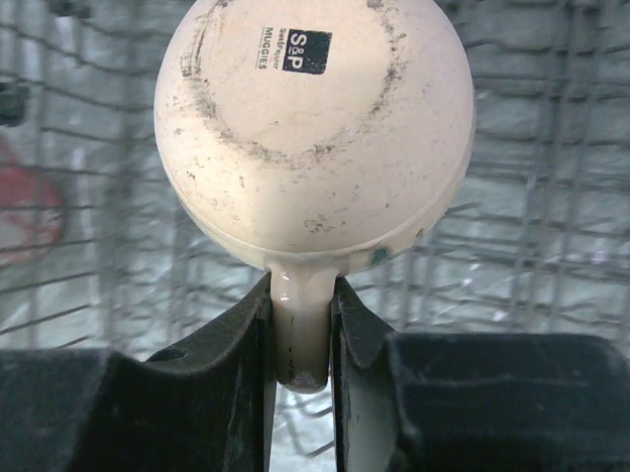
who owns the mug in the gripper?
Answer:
I can't tell who owns it from the photo.
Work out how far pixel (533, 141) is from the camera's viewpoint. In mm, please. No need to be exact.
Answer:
262 mm.
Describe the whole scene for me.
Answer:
A black gripper is holding a cream-colored mug by its handle, with the underside of the mug facing the camera. Behind it is a blurry wire rack or basket, with a reddish patch at the left edge.
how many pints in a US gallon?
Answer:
8 pints
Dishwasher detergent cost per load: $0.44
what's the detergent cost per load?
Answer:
It's $0.44 per load.
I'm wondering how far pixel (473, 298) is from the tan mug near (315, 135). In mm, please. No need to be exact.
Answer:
223 mm.
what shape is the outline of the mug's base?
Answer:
It's round, roughly circular.
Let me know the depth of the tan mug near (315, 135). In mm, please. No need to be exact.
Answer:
102 mm.
